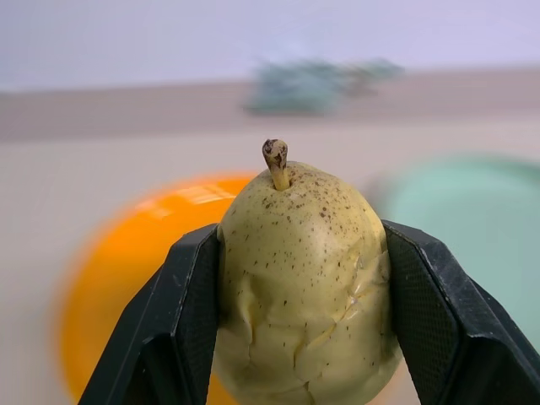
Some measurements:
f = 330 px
Give me the direct distance from point (316, 269) to point (427, 282). Report lengths in millimetres. -> 23mm
Point to a pale yellow pear, then give the depth in millimetres. -> (304, 278), 74mm
How far into the scene is point (308, 256), counting from the camera in millimetres? -> 75mm
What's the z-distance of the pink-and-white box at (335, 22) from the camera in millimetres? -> not found
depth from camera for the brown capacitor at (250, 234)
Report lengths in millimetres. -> no brown capacitor in this image
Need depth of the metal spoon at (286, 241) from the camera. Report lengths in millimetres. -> not found
